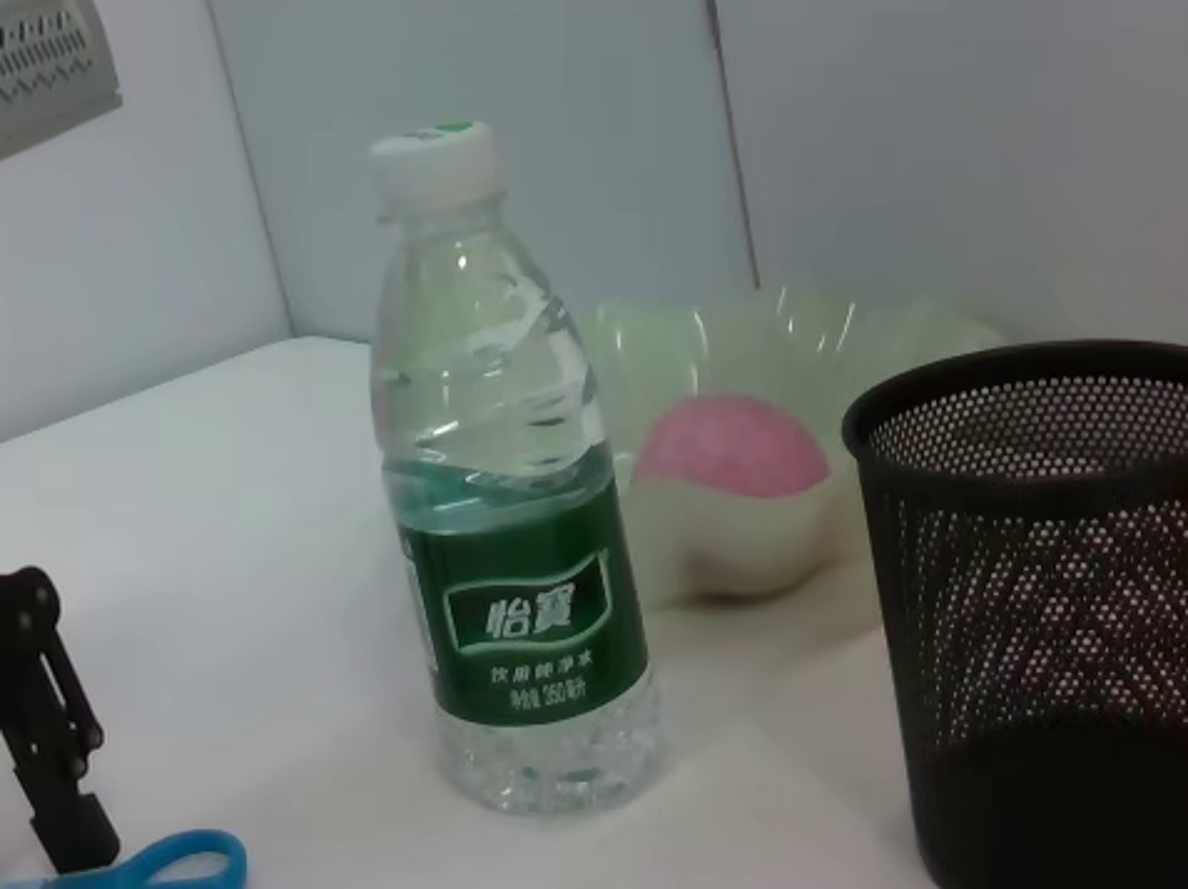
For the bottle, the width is 0.06 metres.
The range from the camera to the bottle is 0.37 metres.
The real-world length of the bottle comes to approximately 0.18 metres.
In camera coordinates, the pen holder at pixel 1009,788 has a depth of 0.31 metres.
